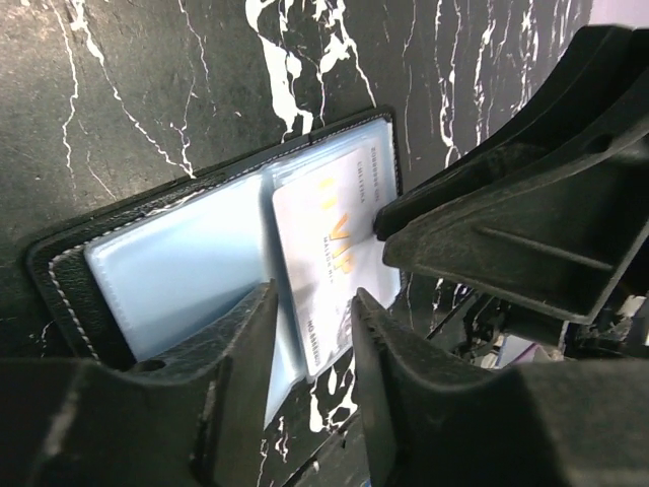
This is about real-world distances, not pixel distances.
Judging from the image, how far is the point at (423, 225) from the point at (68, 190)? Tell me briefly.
About 11.4 cm, straight-line.

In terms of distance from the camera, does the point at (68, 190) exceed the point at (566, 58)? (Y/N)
N

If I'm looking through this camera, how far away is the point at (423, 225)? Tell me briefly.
Depth: 15.0 cm.

